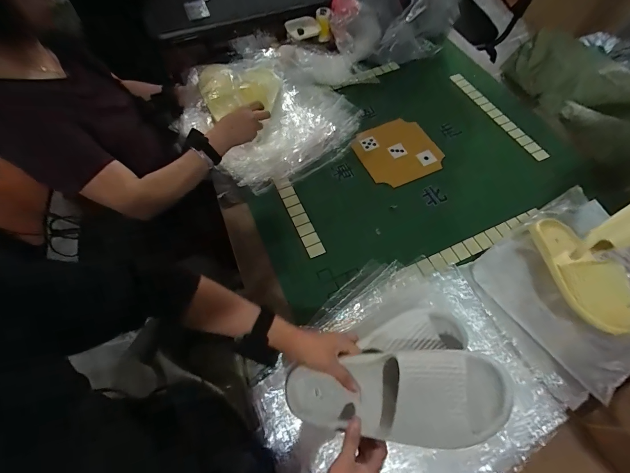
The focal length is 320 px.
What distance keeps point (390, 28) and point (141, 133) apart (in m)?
0.738

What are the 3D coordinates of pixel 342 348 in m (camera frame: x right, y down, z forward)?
(0.039, 0.162, 0.457)

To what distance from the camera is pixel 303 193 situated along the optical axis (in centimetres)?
79.8

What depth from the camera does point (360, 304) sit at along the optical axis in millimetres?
650

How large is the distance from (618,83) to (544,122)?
0.169m

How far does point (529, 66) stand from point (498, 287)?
0.729 m

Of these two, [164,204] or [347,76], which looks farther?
[347,76]

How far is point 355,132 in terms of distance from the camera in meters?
0.867

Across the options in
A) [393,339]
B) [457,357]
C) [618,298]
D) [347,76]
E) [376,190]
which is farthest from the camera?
[347,76]

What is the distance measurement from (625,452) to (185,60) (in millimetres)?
1440

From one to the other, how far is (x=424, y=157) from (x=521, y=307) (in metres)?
0.423

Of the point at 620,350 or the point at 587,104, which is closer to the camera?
the point at 620,350

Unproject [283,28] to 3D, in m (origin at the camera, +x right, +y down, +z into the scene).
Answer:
(-0.100, -0.661, 1.004)

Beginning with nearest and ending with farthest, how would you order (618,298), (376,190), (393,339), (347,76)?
1. (393,339)
2. (618,298)
3. (376,190)
4. (347,76)

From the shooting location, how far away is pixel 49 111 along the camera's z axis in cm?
56.0

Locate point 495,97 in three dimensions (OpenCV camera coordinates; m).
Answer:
(0.527, -0.405, 0.924)

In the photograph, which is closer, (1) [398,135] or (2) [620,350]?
(2) [620,350]

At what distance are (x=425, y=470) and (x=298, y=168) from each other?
674mm

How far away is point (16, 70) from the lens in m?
0.605

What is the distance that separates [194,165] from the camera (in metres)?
0.681

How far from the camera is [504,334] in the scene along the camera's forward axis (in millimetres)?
607

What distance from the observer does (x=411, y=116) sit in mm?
890

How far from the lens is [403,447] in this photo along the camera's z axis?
53.8cm
